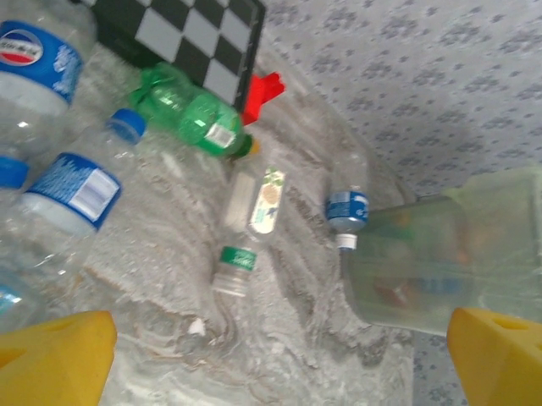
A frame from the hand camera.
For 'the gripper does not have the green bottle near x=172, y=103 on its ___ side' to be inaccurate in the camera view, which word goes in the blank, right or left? left
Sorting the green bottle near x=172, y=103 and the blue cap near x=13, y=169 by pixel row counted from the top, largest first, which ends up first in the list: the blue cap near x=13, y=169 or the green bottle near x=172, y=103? the blue cap
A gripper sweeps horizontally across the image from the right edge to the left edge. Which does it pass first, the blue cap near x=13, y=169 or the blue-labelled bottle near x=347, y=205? the blue-labelled bottle
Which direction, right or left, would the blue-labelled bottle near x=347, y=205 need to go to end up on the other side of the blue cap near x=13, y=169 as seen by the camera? left
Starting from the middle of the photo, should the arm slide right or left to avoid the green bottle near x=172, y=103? right
